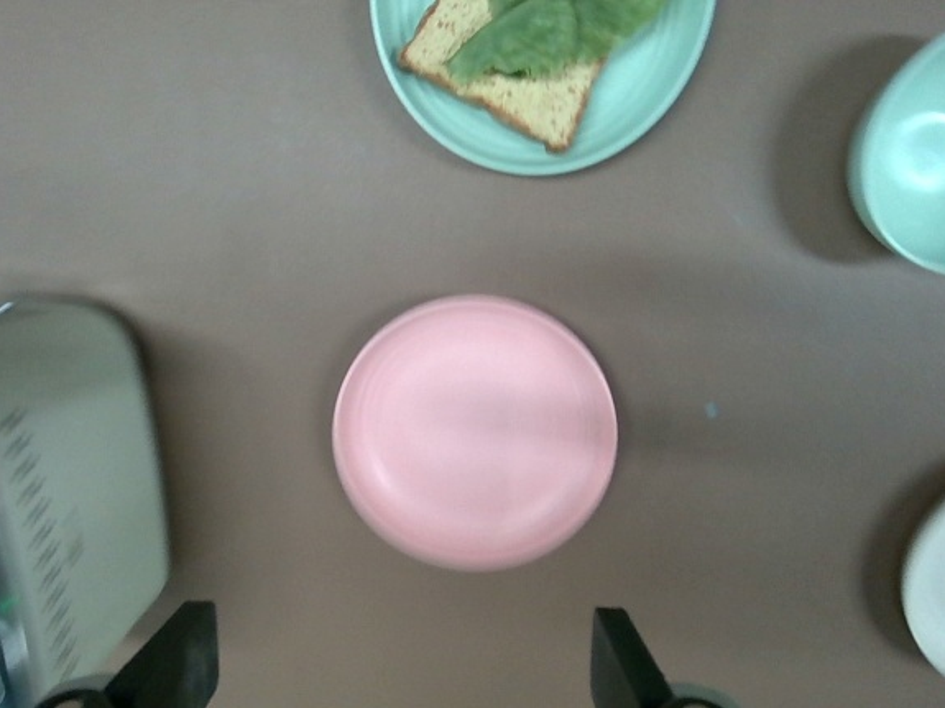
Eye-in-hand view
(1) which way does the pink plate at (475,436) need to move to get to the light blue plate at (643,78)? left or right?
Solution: Right.
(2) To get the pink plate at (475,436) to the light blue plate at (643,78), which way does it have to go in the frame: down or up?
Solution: Up.
